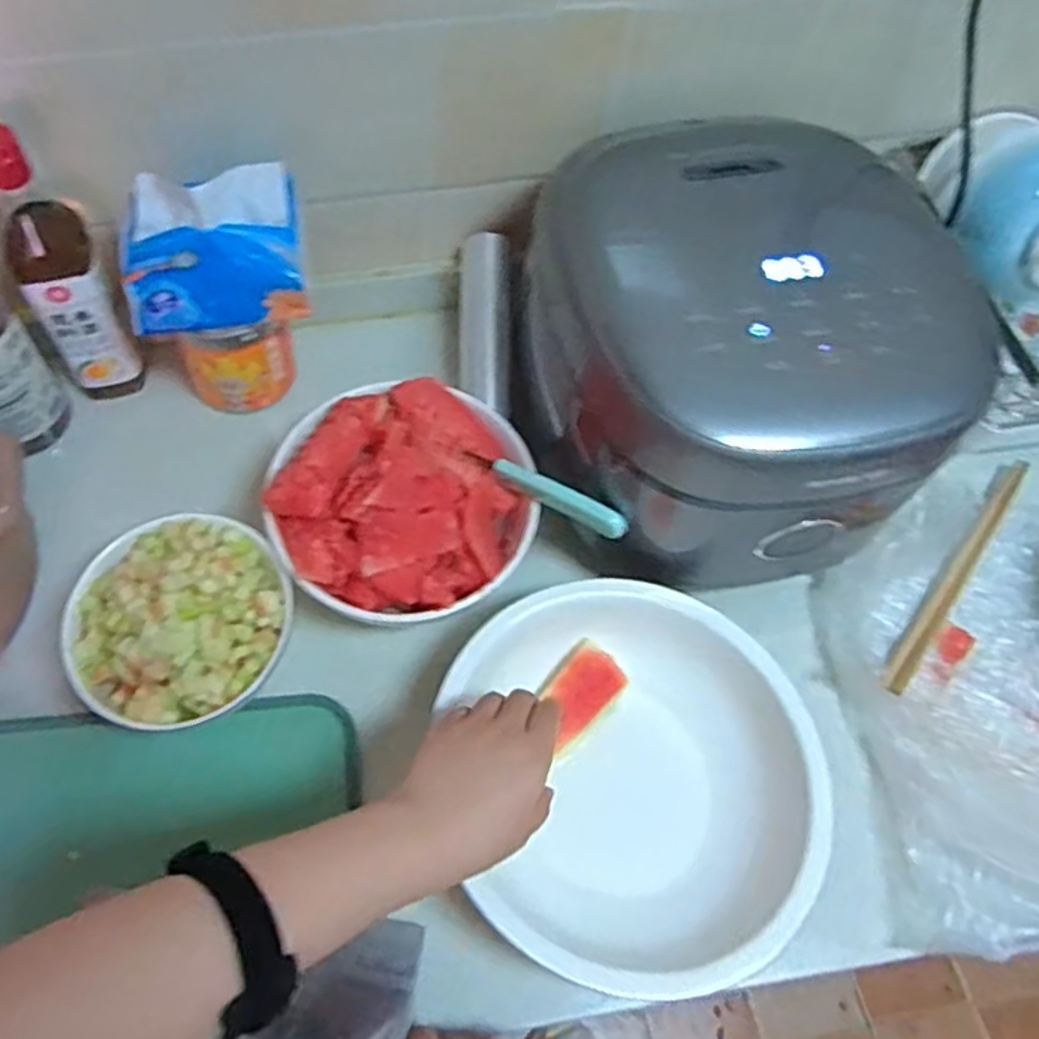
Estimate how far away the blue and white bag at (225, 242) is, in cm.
61.7
